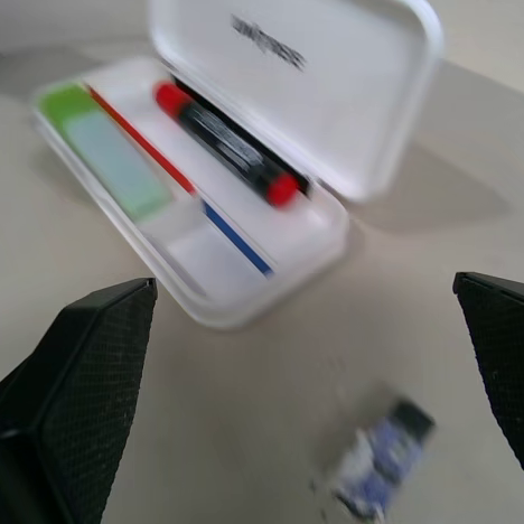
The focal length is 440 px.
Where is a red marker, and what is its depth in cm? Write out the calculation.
Pixel: (259, 171)
Edges: (215, 154), (234, 131)
Span in pixels = sqrt((234 - 215)^2 + (154 - 131)^2) = 30 px
Physical span: about 1.7 cm
Distance from the camera = focal length * physical span / span in pixels = 440 * 1.7 / 30 = 24.9 cm
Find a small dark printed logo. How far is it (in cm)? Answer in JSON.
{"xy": [249, 30], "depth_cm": 23.8}
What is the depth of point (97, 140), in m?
0.268
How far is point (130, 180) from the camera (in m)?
0.248
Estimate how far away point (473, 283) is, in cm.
9.5
